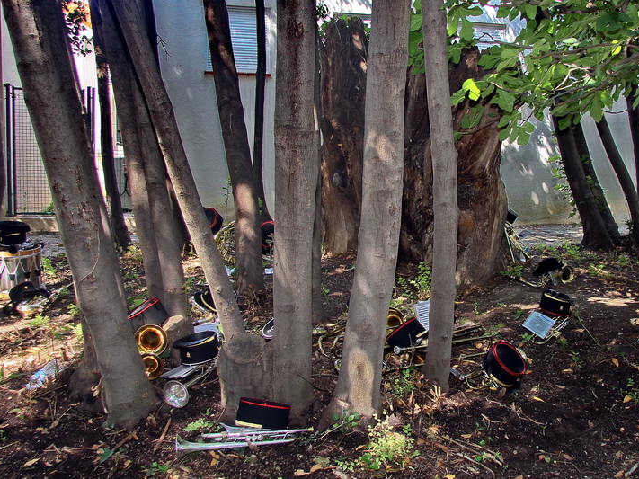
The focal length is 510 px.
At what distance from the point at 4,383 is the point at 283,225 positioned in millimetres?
2913

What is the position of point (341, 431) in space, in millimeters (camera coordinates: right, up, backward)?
(146, -1252, -3302)

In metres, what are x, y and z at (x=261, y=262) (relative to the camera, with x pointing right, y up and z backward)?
(-0.71, -0.28, -6.15)

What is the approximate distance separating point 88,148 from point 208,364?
78.8 inches

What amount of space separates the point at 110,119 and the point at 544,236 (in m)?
9.01

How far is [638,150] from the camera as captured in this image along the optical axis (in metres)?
8.13

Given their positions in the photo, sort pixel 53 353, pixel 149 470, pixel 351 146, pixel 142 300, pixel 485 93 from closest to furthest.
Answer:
1. pixel 149 470
2. pixel 485 93
3. pixel 53 353
4. pixel 142 300
5. pixel 351 146

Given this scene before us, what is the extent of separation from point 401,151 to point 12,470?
10.3ft

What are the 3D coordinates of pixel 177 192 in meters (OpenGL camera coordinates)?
(-1.02, 0.34, -3.66)

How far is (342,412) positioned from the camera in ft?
11.0

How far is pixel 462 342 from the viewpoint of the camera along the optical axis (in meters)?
4.78

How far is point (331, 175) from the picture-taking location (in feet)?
27.6

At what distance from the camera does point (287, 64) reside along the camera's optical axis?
10.0 ft

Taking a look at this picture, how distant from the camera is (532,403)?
391 cm

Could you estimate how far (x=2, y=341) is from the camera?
5200mm

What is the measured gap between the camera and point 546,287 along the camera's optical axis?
6.46 m

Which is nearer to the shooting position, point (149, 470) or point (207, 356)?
point (149, 470)

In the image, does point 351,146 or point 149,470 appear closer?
point 149,470

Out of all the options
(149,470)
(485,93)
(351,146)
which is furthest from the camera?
(351,146)

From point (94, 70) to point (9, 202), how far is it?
372 centimetres

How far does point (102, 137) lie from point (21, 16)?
6292 mm

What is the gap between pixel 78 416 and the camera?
3788 mm
